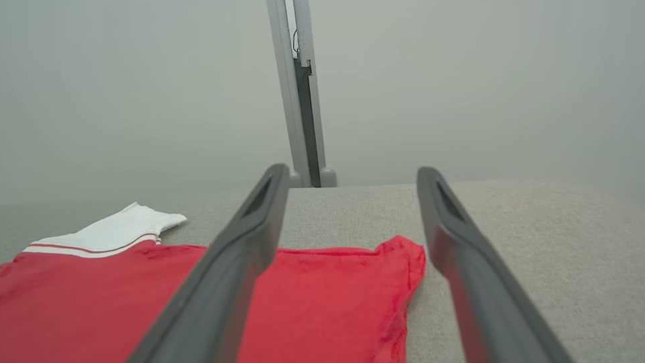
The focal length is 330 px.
the garment near (99, 314) camera range - 280 mm
the surface at (255, 221) distance from lens - 84 mm
depth offset the surface at (160, 172) relative to the surface at (116, 42) - 117 mm
the surface at (26, 355) depth - 252 mm
